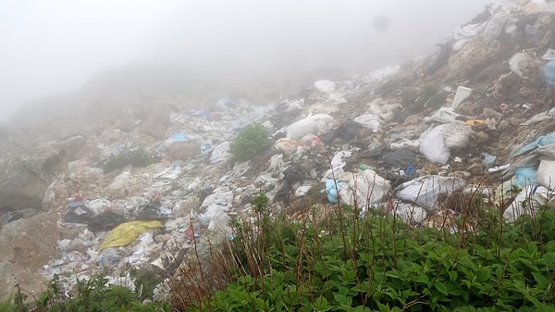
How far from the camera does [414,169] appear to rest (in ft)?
13.3

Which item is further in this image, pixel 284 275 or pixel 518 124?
pixel 518 124

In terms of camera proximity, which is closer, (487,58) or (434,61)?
(487,58)

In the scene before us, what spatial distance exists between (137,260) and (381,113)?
169 inches

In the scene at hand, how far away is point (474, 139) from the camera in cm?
421

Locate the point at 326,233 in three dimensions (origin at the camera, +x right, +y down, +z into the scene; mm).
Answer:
(229, 367, 1792)

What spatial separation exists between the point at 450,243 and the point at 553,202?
1654 mm

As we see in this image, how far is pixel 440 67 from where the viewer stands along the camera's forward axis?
7301 millimetres

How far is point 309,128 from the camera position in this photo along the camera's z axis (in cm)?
618

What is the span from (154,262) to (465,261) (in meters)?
3.32

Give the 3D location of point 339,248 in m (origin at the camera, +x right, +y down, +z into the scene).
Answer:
(0.24, 0.36, 1.48)

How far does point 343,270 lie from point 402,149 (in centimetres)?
352

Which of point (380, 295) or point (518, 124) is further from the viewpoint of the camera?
point (518, 124)

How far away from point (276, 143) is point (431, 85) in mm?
2891

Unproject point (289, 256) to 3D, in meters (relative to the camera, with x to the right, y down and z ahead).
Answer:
(0.05, 0.38, 1.44)

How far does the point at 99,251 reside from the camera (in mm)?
4426

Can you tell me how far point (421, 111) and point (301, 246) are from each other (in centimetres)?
512

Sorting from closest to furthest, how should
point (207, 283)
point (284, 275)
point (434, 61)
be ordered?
point (284, 275) < point (207, 283) < point (434, 61)

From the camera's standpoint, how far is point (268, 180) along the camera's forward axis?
16.4ft

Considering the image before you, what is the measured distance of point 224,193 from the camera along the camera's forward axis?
16.4 feet

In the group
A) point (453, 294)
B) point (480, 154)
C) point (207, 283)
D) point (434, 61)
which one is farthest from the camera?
point (434, 61)

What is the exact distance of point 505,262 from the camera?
120cm

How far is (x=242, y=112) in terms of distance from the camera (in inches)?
402
